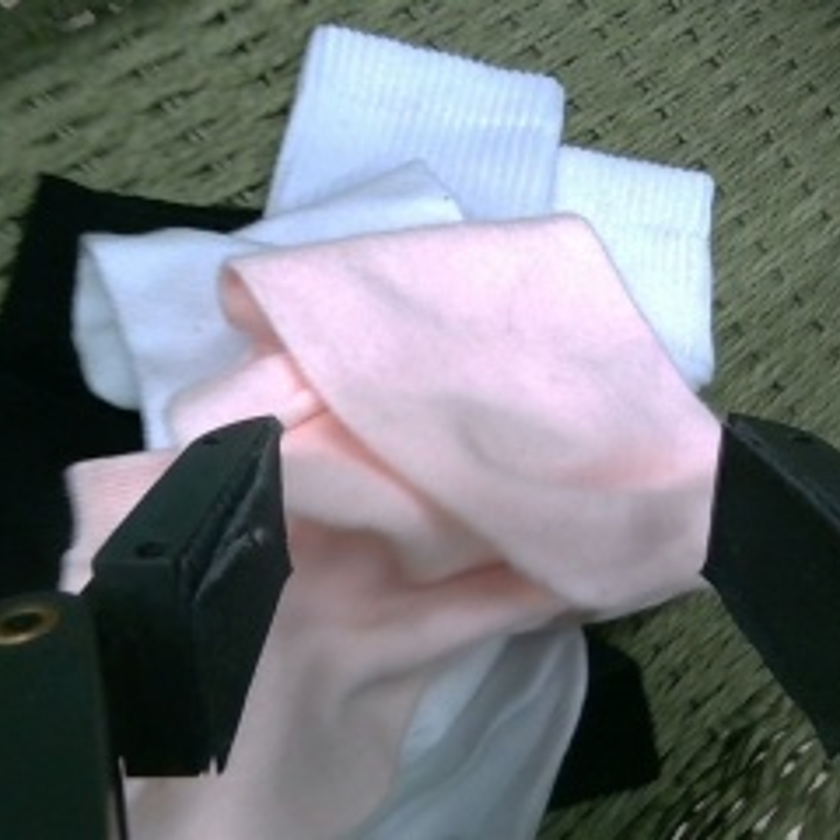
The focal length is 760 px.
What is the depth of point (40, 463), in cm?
14.6
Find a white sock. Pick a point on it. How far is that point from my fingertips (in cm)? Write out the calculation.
Where the fingertips would meet: at (492, 470), depth ≈ 11.4 cm
White sock: at (397, 103), depth ≈ 19.5 cm
Forward = object depth - fingertip depth = 19.5 - 11.4 = 8.1 cm
Right of the fingertips ≈ -1.7 cm
Down from the fingertips ≈ -8.9 cm
Straight-line distance = sqrt(forward^2 + right^2 + down^2) = sqrt(8.1^2 + (-1.7)^2 + (-8.9)^2) = 12.2 cm
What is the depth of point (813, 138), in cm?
23.7
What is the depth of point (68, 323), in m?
0.166
